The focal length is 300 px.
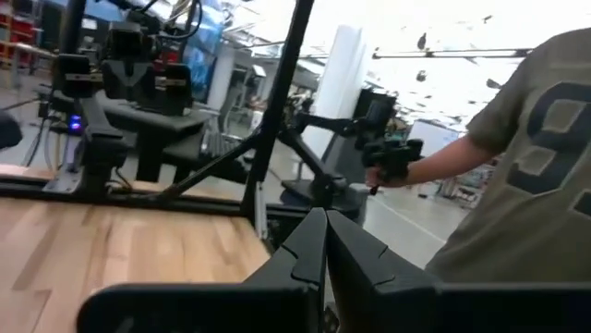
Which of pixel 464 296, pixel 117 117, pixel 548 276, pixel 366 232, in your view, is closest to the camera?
pixel 464 296

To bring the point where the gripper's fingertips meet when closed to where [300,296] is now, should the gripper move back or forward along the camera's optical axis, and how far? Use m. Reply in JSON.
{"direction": "back", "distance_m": 0.075}

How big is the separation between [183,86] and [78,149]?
0.328m

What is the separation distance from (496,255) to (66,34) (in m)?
0.983

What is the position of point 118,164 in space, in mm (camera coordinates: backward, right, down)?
(-686, -416, -14)

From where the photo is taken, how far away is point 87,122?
0.616 metres

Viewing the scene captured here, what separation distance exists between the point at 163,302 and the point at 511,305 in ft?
0.135

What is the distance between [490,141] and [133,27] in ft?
2.246

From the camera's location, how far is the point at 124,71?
0.442 meters

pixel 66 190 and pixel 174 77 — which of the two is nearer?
pixel 174 77

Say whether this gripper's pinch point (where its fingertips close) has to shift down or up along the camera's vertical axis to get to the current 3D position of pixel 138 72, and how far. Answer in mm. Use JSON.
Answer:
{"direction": "up", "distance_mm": 170}

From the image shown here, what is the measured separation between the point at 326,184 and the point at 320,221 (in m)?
0.878

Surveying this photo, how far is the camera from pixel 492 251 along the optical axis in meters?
0.517

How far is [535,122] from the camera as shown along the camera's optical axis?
501 millimetres

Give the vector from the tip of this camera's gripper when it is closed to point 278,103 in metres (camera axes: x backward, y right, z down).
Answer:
(-0.671, -0.062, -0.193)

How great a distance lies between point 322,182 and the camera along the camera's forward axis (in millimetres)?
972

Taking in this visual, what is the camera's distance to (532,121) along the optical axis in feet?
1.662

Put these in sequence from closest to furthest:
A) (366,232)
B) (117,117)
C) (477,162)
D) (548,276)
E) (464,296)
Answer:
(464,296)
(366,232)
(548,276)
(477,162)
(117,117)

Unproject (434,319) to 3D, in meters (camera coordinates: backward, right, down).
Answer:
(-0.037, 0.017, 0.019)

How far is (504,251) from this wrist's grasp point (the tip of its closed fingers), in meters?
0.528

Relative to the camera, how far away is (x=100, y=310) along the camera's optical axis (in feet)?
0.117

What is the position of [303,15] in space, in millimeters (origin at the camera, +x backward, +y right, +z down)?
(-715, 12, -372)

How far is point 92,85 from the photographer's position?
46.4 centimetres

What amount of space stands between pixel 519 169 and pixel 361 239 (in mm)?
565

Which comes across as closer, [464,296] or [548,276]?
[464,296]

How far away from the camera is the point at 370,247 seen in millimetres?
75

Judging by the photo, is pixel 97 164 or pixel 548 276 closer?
pixel 548 276
